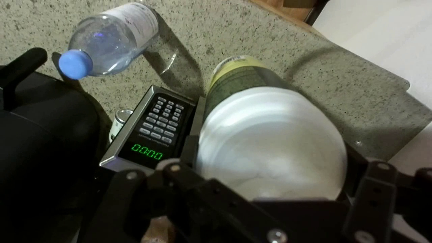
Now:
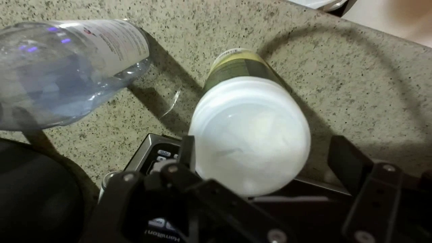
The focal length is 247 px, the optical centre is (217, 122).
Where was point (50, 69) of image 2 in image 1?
[109, 46]
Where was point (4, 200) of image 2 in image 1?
[55, 117]
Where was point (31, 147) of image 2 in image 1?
[65, 83]
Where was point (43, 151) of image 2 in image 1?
[74, 87]
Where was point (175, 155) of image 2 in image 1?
[169, 101]
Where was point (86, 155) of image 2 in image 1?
[104, 94]
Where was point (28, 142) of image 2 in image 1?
[62, 79]
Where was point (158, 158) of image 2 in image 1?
[158, 102]
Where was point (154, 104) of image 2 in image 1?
[157, 64]
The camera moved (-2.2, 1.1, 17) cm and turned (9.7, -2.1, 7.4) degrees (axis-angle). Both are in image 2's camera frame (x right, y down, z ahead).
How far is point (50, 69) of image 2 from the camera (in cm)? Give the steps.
In image 1: (109, 46)
Lens distortion: small
Without the rotation = (109, 46) rotated by (-9.7, 2.1, -7.4) degrees = (117, 104)
Disparity in x = 117 − 50 = 67 px
Pixels from centre = 117 − 217 = -100 px
Depth = (focal length × move right − pixels from centre × move ahead) ÷ disparity = (247 × (-2.2) − (-100) × 17) ÷ 67 = (-543.4 − (-1700)) ÷ 67 = 1156.6 ÷ 67 = 17.3 cm
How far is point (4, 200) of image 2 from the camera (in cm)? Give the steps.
In image 1: (55, 117)
Lens distortion: small
Without the rotation = (55, 117) rotated by (-9.7, 2.1, -7.4) degrees = (68, 179)
Disparity in x = 68 − 4 = 64 px
Pixels from centre = 68 − 217 = -149 px
Depth = (focal length × move right − pixels from centre × move ahead) ÷ disparity = (247 × (-2.2) − (-149) × 17) ÷ 64 = (-543.4 − (-2533)) ÷ 64 = 1989.6 ÷ 64 = 31.1 cm
